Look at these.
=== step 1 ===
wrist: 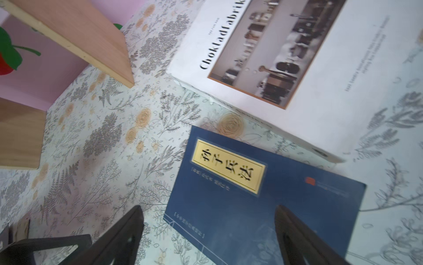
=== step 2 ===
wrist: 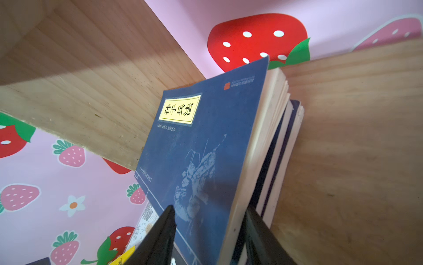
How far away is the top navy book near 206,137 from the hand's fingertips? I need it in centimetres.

5.4cm

